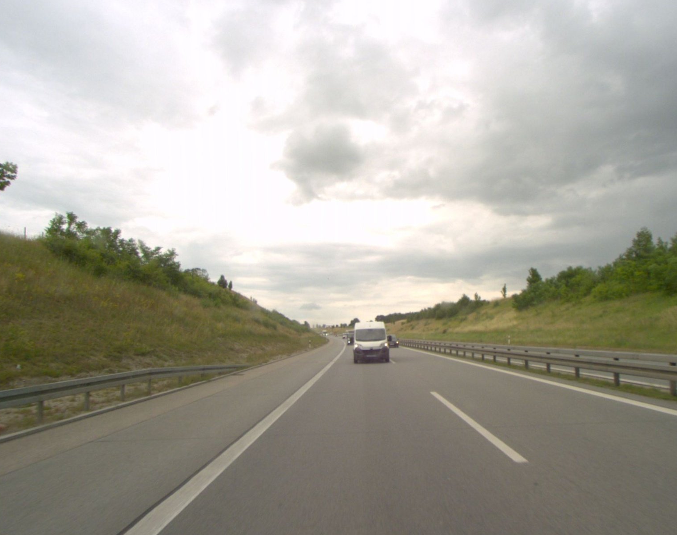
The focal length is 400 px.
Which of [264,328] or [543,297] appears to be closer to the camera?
[264,328]

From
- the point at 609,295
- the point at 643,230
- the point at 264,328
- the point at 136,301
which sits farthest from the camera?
the point at 643,230

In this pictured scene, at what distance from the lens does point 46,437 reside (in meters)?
7.30

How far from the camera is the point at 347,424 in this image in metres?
7.32

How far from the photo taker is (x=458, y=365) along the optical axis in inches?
772

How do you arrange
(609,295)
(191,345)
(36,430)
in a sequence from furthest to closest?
1. (609,295)
2. (191,345)
3. (36,430)

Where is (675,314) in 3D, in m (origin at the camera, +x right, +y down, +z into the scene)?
(27.72, 3.82, 31.23)

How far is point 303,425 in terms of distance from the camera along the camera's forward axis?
742 cm

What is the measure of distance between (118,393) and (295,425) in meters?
7.29

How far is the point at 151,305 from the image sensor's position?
27.9 m

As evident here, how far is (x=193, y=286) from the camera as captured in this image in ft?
141

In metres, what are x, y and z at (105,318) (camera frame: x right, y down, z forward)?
(-11.01, 2.57, 20.00)

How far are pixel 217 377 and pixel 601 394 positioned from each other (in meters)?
14.2

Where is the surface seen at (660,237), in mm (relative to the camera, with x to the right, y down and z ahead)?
(40892, -3700, 49932)

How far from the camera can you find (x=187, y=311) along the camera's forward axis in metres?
30.5

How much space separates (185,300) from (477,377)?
95.2ft

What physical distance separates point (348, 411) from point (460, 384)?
5.10 meters

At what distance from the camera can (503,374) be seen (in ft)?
48.0

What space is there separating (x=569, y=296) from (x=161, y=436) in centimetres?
7027

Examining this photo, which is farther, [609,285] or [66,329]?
[609,285]

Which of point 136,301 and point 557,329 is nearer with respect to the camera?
point 136,301

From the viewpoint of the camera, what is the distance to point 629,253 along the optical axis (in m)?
55.5

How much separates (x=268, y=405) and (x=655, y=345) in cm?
3127
